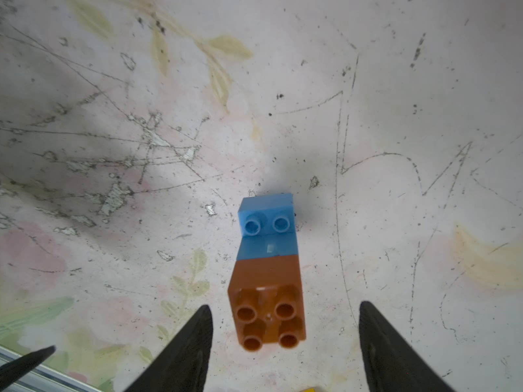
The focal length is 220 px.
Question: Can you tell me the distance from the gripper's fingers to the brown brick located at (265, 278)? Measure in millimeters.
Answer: 18mm

